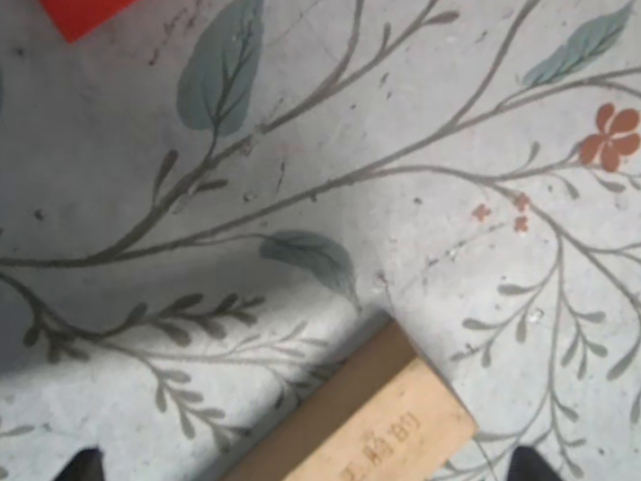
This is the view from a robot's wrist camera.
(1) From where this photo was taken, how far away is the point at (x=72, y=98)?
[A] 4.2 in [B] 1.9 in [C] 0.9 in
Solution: [A]
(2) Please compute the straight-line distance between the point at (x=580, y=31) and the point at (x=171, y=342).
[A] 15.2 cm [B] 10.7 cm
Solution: [B]
